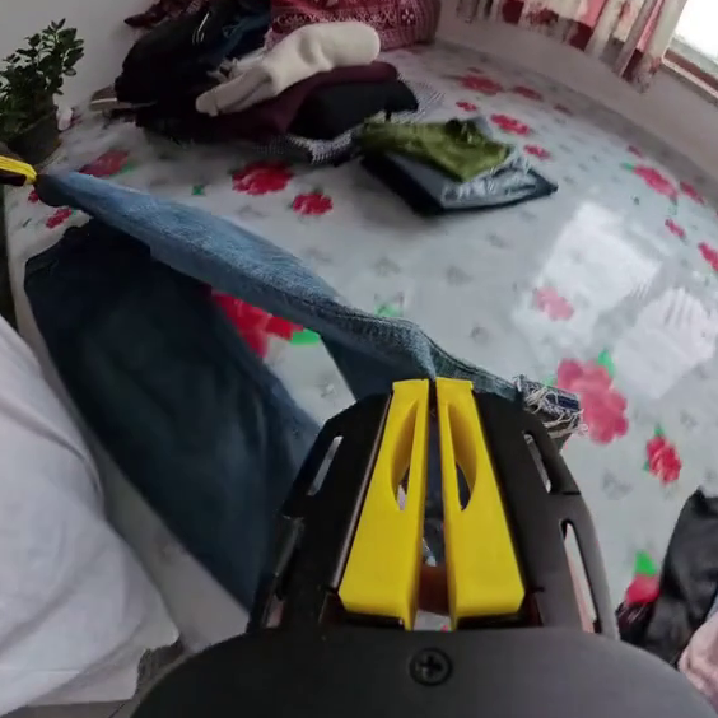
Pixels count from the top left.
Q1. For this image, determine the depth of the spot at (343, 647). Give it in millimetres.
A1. 44 mm.

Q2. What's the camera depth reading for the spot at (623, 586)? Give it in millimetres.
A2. 312 mm.

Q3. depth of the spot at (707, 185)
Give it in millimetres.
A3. 884 mm.

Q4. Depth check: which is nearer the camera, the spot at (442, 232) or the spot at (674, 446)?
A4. The spot at (674, 446).

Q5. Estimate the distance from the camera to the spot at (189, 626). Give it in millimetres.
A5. 306 mm.

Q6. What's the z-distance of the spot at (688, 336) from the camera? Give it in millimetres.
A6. 520 mm.

